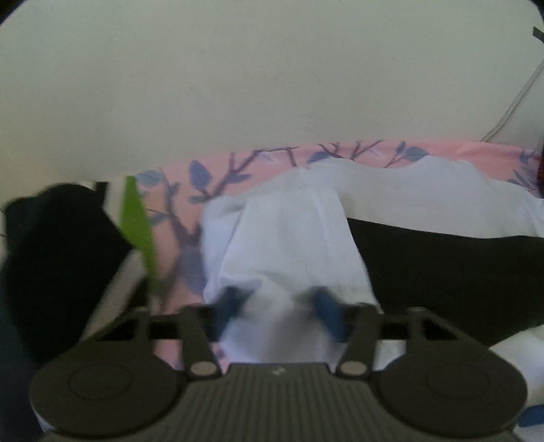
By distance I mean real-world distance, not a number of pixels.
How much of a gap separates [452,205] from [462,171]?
0.079 metres

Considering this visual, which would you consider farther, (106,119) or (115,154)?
(115,154)

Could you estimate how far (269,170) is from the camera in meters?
0.246

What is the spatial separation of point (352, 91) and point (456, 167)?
15.4 cm

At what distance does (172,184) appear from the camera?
242mm

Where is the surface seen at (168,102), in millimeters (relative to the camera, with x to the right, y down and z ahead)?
(-124, -150, 241)

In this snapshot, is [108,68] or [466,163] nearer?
[108,68]

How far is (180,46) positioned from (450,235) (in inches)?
12.25

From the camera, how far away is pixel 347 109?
0.890 feet

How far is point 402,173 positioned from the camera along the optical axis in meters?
0.233

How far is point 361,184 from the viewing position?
22.4 centimetres

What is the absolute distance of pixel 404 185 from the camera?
0.220m

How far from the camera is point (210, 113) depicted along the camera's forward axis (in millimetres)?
262

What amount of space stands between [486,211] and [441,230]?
7.6 centimetres

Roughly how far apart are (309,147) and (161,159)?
0.187m

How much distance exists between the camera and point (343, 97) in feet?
0.847

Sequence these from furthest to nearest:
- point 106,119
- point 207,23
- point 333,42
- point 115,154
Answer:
point 115,154 → point 106,119 → point 333,42 → point 207,23

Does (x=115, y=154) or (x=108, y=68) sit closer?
(x=108, y=68)

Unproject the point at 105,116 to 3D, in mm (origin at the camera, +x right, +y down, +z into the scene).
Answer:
(-211, -145, 234)

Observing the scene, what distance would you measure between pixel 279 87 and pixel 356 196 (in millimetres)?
148

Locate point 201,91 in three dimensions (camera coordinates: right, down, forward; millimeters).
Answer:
(-83, -157, 240)

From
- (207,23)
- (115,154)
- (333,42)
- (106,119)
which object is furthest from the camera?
(115,154)

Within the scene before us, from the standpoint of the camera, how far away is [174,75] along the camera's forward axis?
218 millimetres
